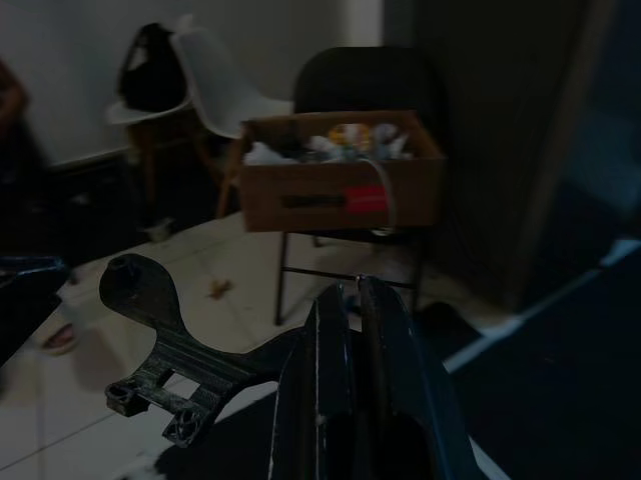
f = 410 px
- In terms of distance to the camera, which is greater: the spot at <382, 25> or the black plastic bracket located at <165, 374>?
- The spot at <382, 25>.
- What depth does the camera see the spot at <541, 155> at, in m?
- About 0.898 m.
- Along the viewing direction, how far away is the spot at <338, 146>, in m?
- About 0.888 m.
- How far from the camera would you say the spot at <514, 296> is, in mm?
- About 1093 mm.
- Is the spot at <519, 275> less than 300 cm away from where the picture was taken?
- Yep.
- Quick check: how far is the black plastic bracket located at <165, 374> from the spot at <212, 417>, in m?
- About 0.016 m.
